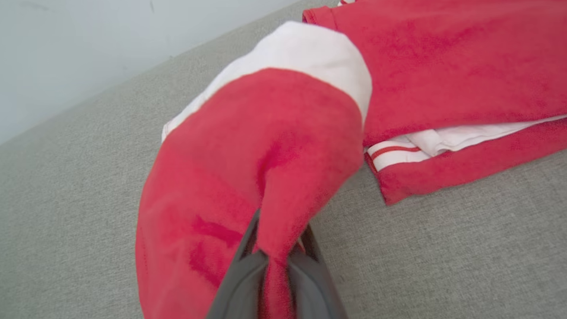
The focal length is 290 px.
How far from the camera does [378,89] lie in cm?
19.3

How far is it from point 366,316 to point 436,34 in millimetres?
185

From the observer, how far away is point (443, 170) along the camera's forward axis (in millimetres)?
168

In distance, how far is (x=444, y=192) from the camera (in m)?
0.172

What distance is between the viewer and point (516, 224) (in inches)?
6.08

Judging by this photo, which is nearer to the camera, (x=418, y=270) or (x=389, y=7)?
(x=418, y=270)

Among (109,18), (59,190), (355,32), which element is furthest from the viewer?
(109,18)

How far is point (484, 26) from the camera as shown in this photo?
19.7 centimetres

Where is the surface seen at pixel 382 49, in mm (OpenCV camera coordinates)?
(68, -75, 205)

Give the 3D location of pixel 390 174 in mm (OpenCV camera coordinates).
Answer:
(62, 9, 170)

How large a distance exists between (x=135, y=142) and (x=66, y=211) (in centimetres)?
8.7

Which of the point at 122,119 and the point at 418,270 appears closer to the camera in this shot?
the point at 418,270

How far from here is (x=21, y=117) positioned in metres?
0.609

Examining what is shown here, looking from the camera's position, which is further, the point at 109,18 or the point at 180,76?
the point at 109,18

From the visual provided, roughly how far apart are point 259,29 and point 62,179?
26.1 cm

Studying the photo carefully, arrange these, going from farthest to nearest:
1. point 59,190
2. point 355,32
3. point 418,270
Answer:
point 59,190, point 355,32, point 418,270

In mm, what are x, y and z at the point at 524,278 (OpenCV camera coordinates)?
(121, 59, 141)

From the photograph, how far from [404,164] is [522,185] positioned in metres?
0.068

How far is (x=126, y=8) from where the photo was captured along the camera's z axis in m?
0.482

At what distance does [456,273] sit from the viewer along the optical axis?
149 mm

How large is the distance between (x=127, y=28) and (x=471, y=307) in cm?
59.4

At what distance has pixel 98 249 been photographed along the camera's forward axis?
22.3cm

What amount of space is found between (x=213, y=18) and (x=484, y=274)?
531mm
